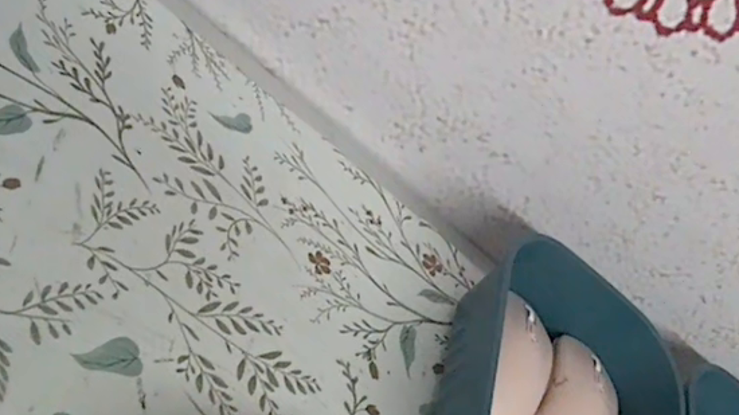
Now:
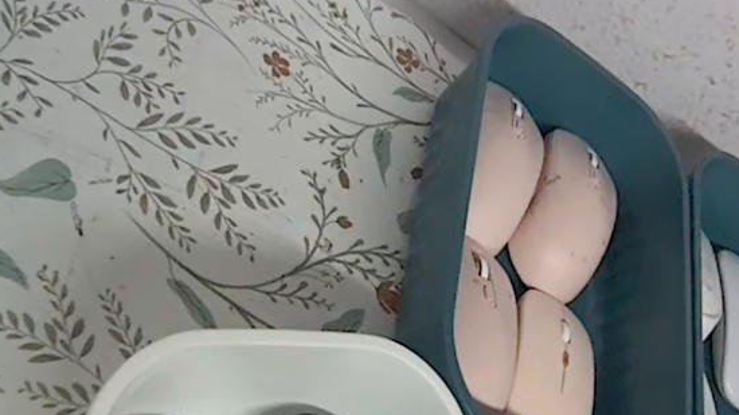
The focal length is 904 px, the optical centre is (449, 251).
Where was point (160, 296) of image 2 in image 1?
out of view
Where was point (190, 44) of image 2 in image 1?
[246, 241]
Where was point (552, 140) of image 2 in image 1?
[560, 345]
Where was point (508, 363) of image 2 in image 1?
out of view
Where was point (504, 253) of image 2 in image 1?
out of view
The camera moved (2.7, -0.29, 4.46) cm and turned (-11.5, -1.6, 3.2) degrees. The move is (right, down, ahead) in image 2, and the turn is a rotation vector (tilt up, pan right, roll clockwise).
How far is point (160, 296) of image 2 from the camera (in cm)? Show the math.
Same point in image 1: out of view, so can't triangulate
Depth by eye ≈ 38.5 cm
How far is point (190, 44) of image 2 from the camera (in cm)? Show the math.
Same point in image 1: (246, 241)
Lens distortion: small, but non-square pixels can throw off triangulation
Depth by eye ≈ 43.9 cm
